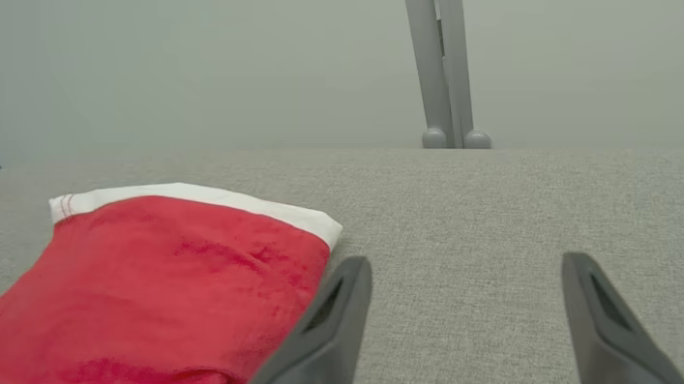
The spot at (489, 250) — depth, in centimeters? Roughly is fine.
Around 28 cm.

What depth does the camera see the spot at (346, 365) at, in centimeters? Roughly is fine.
Its depth is about 9 cm.

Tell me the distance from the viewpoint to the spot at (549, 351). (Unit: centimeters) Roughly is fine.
21 cm from the camera.

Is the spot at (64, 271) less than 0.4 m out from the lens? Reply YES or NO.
YES

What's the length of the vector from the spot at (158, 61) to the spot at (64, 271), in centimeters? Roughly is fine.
About 67 cm, straight-line.

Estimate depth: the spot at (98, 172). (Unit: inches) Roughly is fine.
Estimated at 21 in.

